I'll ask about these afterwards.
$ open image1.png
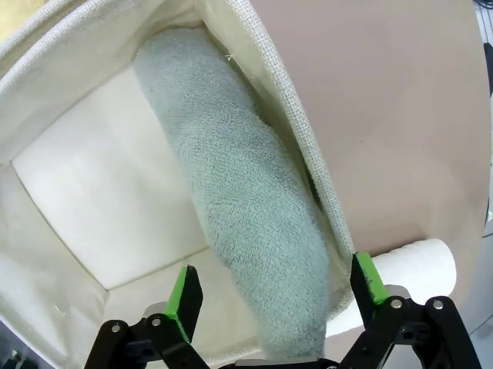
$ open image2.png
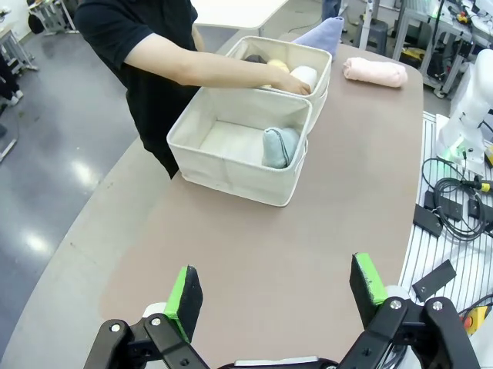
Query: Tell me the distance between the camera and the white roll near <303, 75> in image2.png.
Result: ~28.9 in
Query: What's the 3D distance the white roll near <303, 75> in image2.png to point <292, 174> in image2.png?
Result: ~13.8 in
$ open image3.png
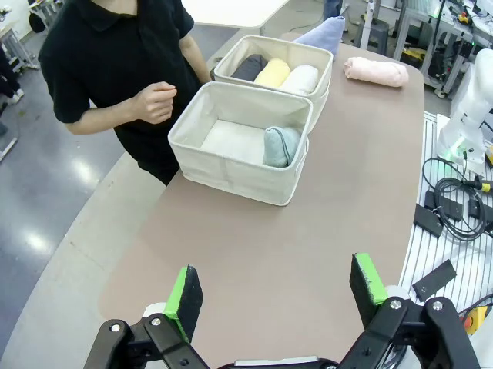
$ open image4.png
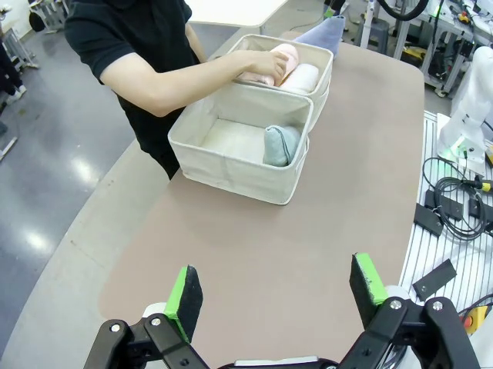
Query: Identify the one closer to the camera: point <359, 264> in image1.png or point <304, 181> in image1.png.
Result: point <359, 264> in image1.png
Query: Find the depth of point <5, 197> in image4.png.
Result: ~71.7 in
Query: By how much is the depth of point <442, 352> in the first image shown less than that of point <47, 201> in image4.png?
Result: 66.8 in
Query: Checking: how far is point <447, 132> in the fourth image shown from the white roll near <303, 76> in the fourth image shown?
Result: ~23.4 in
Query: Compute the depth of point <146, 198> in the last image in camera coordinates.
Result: ~66.7 in
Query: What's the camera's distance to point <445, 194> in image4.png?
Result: ~29.6 in
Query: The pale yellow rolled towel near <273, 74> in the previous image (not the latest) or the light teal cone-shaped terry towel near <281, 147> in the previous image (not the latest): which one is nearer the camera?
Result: the light teal cone-shaped terry towel
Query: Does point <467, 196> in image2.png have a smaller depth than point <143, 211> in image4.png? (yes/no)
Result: yes
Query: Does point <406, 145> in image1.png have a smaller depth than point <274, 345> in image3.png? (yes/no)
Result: yes
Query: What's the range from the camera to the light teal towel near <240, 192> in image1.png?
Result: ~5.4 in
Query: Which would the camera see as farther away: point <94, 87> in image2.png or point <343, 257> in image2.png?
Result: point <94, 87> in image2.png
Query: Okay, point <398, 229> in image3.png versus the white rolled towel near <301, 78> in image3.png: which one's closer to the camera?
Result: point <398, 229> in image3.png
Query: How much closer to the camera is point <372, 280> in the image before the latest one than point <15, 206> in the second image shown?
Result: 65.3 in
